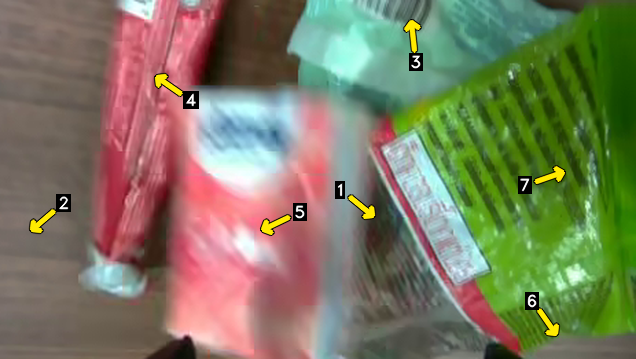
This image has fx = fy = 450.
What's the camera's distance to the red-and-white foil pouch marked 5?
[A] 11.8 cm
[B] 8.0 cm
A
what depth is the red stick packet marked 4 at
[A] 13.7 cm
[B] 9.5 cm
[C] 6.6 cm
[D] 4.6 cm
A
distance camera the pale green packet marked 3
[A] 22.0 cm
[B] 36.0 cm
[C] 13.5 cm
C
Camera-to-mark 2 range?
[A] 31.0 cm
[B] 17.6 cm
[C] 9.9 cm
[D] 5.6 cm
B
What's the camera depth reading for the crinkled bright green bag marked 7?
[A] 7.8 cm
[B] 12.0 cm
B
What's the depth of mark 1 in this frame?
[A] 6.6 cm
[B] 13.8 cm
B
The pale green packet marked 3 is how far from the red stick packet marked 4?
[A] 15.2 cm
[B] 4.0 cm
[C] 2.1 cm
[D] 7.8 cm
D
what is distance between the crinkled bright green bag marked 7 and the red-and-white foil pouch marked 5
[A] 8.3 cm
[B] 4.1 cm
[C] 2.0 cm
A
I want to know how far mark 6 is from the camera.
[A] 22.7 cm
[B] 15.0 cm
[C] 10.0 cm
B
